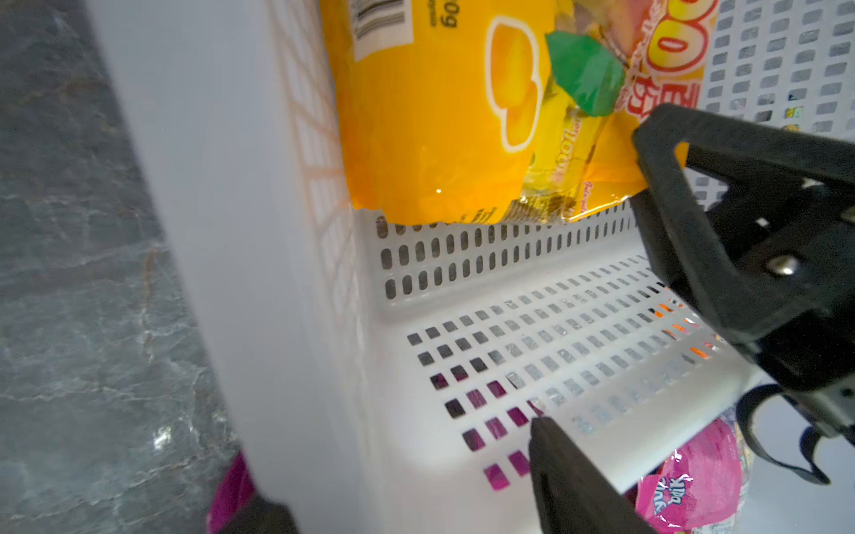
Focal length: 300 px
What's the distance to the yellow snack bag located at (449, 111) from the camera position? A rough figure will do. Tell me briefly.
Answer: The depth of the yellow snack bag located at (449, 111) is 9 cm.
